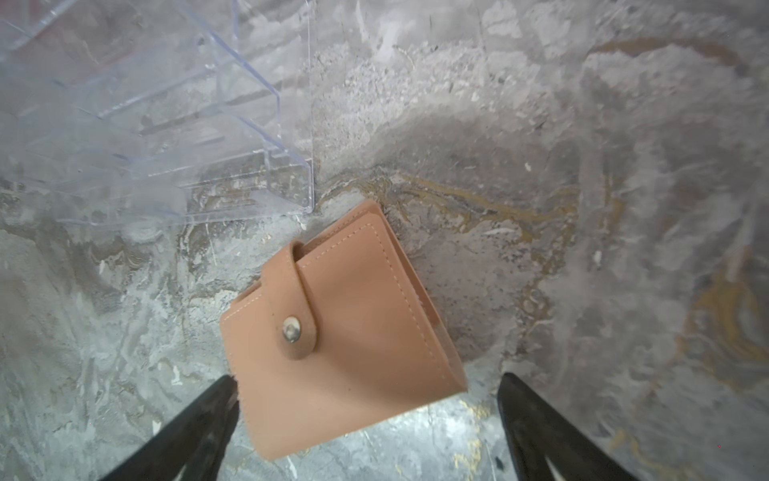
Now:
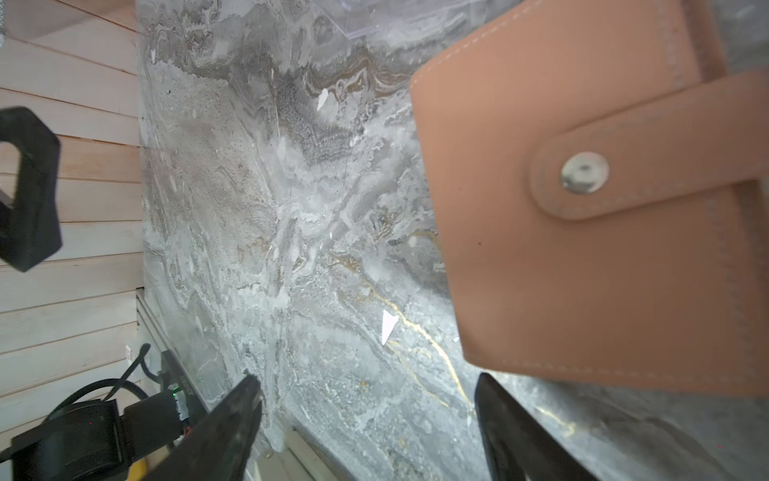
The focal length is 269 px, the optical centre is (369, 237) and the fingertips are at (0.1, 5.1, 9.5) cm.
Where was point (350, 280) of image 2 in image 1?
[132, 402]
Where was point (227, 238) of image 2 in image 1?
[41, 382]
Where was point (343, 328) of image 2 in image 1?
[132, 443]
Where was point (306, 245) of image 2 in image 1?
[102, 379]
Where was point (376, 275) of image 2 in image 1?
[145, 395]
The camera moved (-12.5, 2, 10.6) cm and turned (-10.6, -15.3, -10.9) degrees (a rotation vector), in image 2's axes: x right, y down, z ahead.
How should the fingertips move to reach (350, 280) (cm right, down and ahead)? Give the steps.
In image 1: (132, 402)
Lens distortion: small
With the camera's turn undone = (132, 402) rotated by (10.6, 15.3, 10.9) degrees = (232, 289)
Parallax in x = 232 − 350 = -118 px
Pixels from centre = 232 − 369 = -137 px
Depth = (focal length × move right − pixels from centre × move ahead) / parallax = (269 × (-12.5) − (-137) × 10.6) / (-118) = (-3362.5 − (-1452.2)) / (-118) = -1910.3 / (-118) = 16.2 cm
Right of the camera ≈ -1.1 cm
Down from the camera ≈ 2.4 cm
From the fingertips = (right, down, depth) − fingertips = (-1.1, 2.4, 16.2) − (0.1, 5.1, 9.5) = (-1.2, -2.7, 6.7) cm
Is that point where the fingertips would close? no
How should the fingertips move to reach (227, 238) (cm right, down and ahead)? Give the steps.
In image 1: (41, 382)
Lens distortion: small
With the camera's turn undone = (41, 382) rotated by (10.6, 15.3, 10.9) degrees = (178, 259)
Parallax in x = 178 − 227 = -49 px
Pixels from centre = 178 − 369 = -191 px
Depth = (focal length × move right − pixels from centre × move ahead) / parallax = (269 × (-12.5) − (-191) × 10.6) / (-49) = (-3362.5 − (-2024.6)) / (-49) = -1337.9 / (-49) = 27.3 cm
Right of the camera = (x − centre x) × depth / focal length = (227 − 369) × 27.3 / 269 = -14.4 cm
Down from the camera = (y − centre y) × depth / focal length = (238 − 237) × 27.3 / 269 = 0.1 cm
From the fingertips = (right, down, depth) − fingertips = (-14.4, 0.1, 27.3) − (0.1, 5.1, 9.5) = (-14.5, -5.0, 17.8) cm
Is that point where the fingertips would close? no
